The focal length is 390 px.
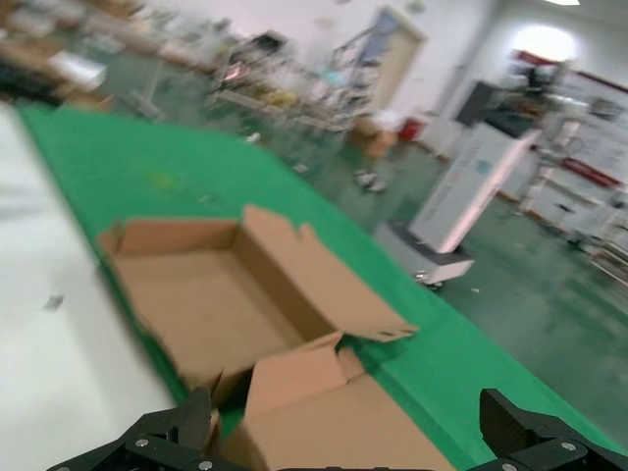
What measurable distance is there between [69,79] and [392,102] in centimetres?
619.3

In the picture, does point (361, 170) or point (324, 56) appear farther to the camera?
point (324, 56)

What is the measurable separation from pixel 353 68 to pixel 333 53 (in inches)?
16.80

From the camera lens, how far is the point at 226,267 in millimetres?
573

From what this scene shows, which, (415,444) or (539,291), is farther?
(539,291)

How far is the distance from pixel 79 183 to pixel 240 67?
15.591 ft

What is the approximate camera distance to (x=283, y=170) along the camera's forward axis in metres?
1.031

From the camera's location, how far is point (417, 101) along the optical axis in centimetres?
700.7

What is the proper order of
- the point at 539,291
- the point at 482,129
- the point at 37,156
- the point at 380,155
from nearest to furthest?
the point at 37,156, the point at 482,129, the point at 539,291, the point at 380,155

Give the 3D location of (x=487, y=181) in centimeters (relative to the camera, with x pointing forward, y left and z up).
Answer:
(232.8, -104.0, 34.5)

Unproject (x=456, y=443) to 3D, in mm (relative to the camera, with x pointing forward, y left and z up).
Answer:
(476, -176, -257)

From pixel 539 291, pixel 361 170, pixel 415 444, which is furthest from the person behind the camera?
pixel 361 170

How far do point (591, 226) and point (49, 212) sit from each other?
678.9 cm

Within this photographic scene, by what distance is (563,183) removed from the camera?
5.861 metres

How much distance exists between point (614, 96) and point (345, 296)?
6.951 metres

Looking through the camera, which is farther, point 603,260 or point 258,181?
point 603,260

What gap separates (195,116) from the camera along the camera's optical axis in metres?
3.776

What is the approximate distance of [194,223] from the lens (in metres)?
0.538

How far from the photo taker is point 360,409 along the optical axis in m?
0.441

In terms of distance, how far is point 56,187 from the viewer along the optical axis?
55.9 cm

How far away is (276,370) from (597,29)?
7.552 meters

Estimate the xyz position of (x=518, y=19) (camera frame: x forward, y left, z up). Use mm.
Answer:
(6299, -3355, 3627)

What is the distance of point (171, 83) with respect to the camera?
4.325 meters
